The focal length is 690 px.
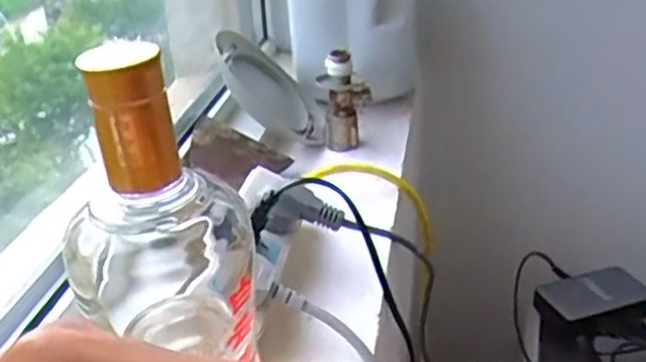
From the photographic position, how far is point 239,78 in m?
0.632

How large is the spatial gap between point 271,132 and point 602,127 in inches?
23.75

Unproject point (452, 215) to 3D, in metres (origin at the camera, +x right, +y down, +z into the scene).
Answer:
(0.200, 0.053, 1.069)

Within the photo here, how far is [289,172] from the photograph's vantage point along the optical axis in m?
0.624

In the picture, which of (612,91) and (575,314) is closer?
(575,314)

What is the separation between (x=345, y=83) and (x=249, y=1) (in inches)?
8.95

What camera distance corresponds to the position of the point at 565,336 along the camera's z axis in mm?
783

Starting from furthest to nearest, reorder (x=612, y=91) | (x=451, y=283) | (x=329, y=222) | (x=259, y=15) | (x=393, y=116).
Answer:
1. (x=451, y=283)
2. (x=612, y=91)
3. (x=259, y=15)
4. (x=393, y=116)
5. (x=329, y=222)

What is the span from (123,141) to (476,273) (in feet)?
2.690

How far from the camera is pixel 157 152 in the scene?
0.286 m

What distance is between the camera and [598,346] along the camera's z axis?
2.346 feet

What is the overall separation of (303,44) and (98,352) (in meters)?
0.543

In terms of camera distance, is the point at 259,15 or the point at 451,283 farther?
the point at 451,283

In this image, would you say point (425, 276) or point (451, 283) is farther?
point (451, 283)

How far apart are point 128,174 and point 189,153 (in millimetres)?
287

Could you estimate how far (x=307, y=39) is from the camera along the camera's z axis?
67.7 centimetres

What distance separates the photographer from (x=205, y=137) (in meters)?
0.587

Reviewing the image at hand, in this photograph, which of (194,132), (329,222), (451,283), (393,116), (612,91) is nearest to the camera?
(329,222)

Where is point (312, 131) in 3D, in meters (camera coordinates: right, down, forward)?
(-0.010, -0.050, 0.685)

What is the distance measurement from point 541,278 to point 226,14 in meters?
0.522

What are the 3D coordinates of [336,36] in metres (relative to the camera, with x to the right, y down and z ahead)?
(0.013, -0.140, 0.664)

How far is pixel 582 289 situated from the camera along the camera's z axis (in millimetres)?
820

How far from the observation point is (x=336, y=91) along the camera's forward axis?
63.4 centimetres
